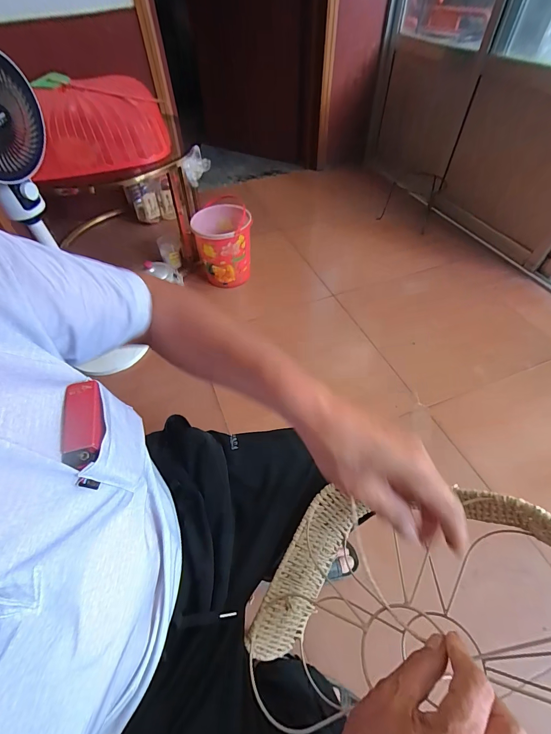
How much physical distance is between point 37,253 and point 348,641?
0.86 m

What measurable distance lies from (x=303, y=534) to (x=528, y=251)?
5.226ft

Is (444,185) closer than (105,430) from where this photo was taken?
No

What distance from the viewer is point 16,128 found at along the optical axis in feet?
2.12

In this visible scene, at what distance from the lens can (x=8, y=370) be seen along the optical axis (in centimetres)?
21.0

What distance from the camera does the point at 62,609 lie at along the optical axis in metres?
0.23

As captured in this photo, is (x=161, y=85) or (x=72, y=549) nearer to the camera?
(x=72, y=549)

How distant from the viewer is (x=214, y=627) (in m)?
0.36

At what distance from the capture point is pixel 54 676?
22.6cm

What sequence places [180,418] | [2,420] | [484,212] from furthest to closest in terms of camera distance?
[484,212] > [180,418] > [2,420]

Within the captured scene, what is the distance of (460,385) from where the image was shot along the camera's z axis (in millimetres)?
1110

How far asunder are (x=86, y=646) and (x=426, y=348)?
48.54 inches

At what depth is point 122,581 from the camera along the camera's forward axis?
28.1cm

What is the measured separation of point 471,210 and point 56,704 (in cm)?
199.7

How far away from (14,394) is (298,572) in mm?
398

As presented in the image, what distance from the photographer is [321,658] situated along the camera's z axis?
2.224 ft

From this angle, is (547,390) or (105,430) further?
(547,390)

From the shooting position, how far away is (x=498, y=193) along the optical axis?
58.98 inches

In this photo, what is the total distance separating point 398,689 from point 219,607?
0.639 feet

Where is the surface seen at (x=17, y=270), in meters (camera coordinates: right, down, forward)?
(-0.190, -0.071, 0.238)

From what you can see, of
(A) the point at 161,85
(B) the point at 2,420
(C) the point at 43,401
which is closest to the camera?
(B) the point at 2,420

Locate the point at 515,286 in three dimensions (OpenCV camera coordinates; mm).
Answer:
(993, -329, 1427)

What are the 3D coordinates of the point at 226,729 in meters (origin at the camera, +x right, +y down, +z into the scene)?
(-0.050, 0.365, 0.327)
